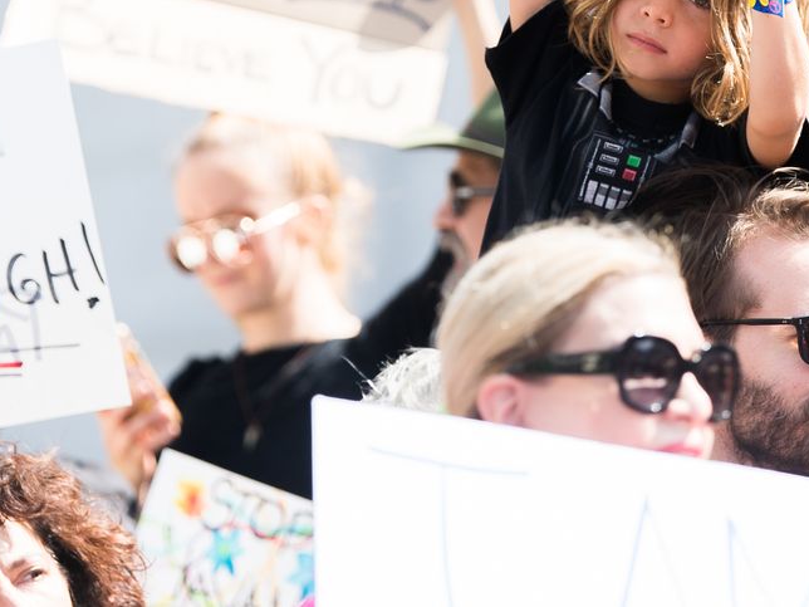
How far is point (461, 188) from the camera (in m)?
8.62
